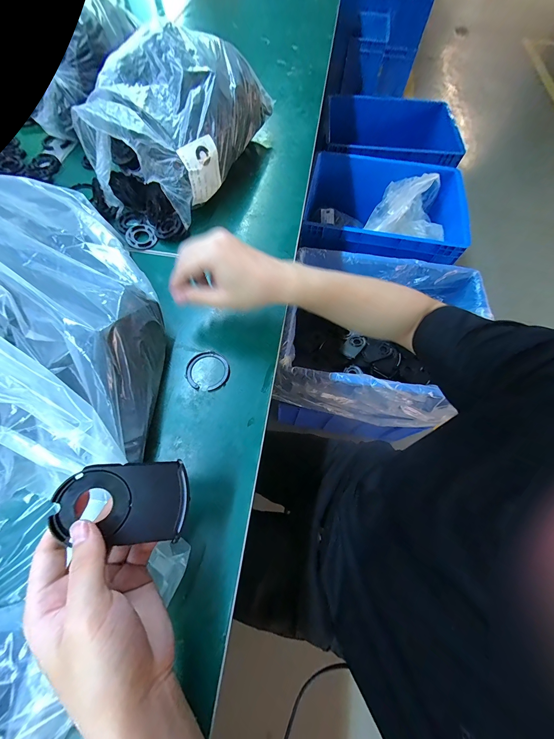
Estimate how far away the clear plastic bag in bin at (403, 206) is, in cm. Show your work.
Opposite edges: (363, 226), (442, 226)
Actual size ≈ 27.7 cm
Apparent size = 442 - 363 = 79 px
Focal length ≈ 270 px
Depth = focal length · actual size / apparent size = 270 · 27.7 / 79 = 94.7 cm
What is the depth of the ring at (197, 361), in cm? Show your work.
Opposite edges: (185, 371), (230, 371)
Actual size ≈ 5.5 cm
Apparent size = 230 - 185 = 45 px
Depth = focal length · actual size / apparent size = 270 · 5.5 / 45 = 33.0 cm
